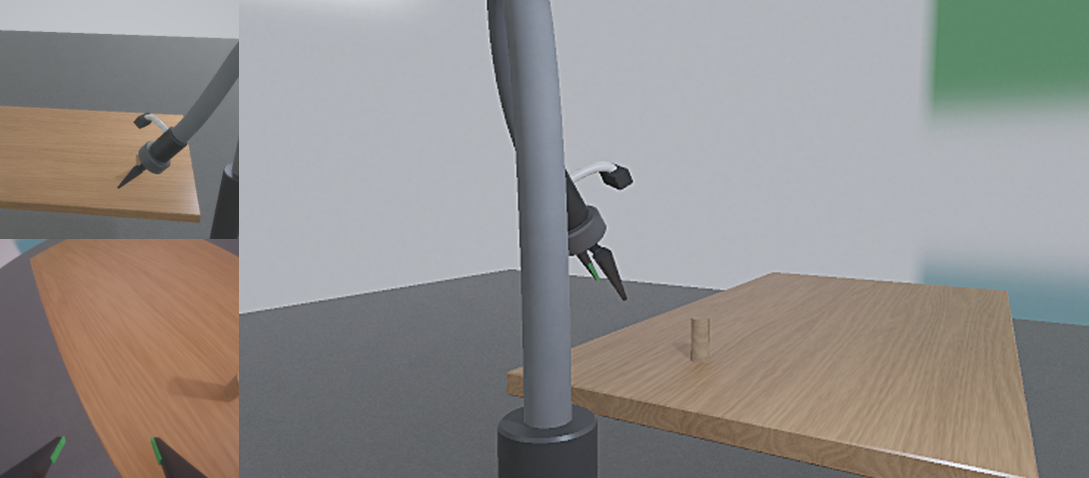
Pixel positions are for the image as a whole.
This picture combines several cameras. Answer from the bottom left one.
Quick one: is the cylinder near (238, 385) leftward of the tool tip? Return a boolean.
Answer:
false
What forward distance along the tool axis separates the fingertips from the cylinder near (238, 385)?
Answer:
2.3 centimeters more.
